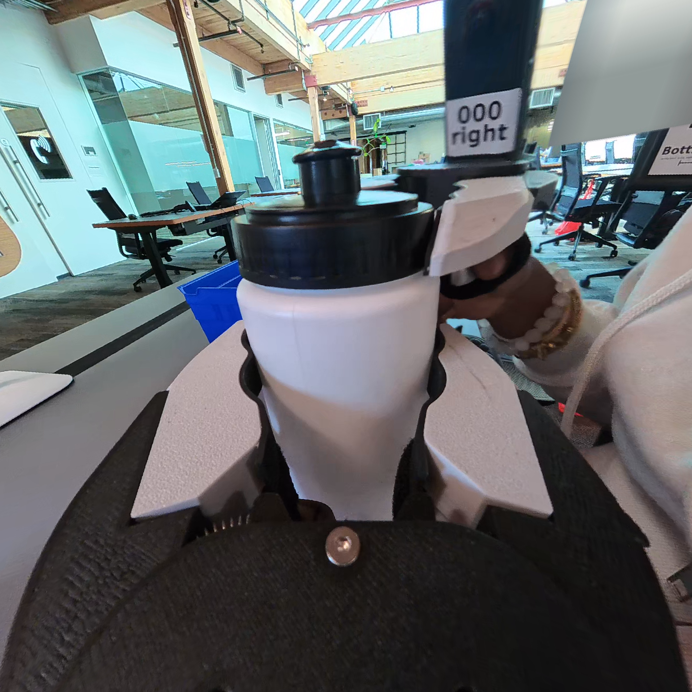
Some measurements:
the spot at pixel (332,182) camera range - 80mm
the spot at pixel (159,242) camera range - 3062mm
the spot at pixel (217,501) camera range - 62mm
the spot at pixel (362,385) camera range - 90mm
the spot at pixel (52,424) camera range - 329mm
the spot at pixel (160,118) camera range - 4630mm
